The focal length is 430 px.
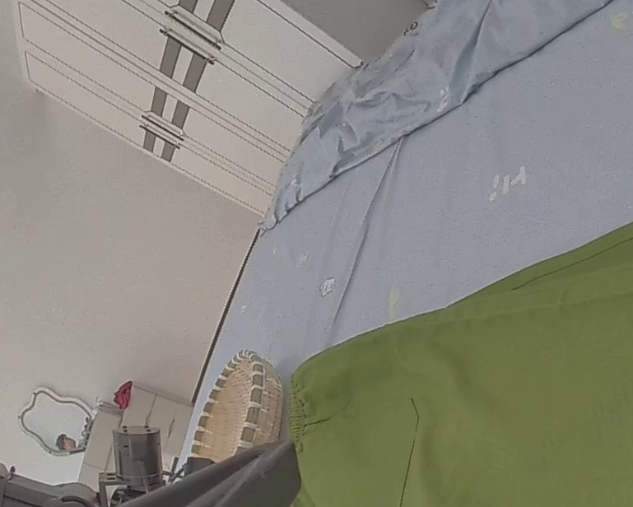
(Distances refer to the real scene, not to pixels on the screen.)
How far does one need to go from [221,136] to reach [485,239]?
1931 mm

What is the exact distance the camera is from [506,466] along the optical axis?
253 mm

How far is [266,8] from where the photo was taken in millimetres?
1326

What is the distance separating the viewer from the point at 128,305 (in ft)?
9.992

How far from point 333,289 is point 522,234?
39.5cm

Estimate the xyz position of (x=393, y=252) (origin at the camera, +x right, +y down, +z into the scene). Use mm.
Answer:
(103, -1, 580)

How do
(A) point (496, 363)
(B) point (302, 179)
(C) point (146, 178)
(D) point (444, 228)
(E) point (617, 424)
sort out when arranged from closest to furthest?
(E) point (617, 424), (A) point (496, 363), (D) point (444, 228), (B) point (302, 179), (C) point (146, 178)

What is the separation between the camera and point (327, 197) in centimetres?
102.3

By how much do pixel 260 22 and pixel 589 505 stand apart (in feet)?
5.100

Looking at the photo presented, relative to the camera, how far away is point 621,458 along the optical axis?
0.185m

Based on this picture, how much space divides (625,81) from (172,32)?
168.5cm

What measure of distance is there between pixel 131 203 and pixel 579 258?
9.585 ft

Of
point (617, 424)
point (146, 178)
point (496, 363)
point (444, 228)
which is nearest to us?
point (617, 424)

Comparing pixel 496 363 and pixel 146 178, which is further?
pixel 146 178

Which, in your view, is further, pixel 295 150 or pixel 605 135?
pixel 295 150

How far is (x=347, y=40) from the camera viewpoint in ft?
4.467

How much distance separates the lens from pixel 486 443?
0.278 m

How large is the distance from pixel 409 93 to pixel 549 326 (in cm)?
56.1

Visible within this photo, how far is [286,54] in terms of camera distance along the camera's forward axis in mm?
1486

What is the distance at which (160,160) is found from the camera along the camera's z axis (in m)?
2.741

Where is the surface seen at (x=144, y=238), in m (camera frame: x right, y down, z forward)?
(-1.139, -0.092, 2.913)

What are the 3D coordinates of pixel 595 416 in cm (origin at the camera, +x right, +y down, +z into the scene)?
(16.1, 10.4, 21.1)
